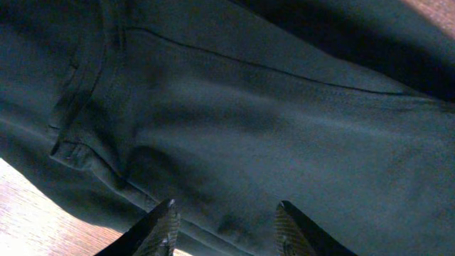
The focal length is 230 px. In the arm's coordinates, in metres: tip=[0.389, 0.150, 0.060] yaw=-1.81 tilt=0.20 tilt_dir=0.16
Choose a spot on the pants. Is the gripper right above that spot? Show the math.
Pants: pixel (248, 121)
Where the gripper would land: (233, 153)
Offset right in the image ≈ 0.010 m
Offset up in the image ≈ 0.024 m
Image right, in the arm's axes = (cos(yaw), sin(yaw)) = (cos(-1.81), sin(-1.81)) = (-0.237, -0.972)
Image up, in the arm's axes = (-sin(yaw), cos(yaw)) = (0.972, -0.237)
Move = offset right · image right + offset up · image up = 0.010 · (-0.237, -0.972) + 0.024 · (0.972, -0.237) = (0.021, -0.015) m
Target = tip + move = (0.389, 0.150) + (0.021, -0.015) = (0.410, 0.135) m
Distance to move = √(0.021² + (-0.015)²) = 0.026 m
Lined up (within 0.02 m)? 0.026 ≥ 0.02, so no
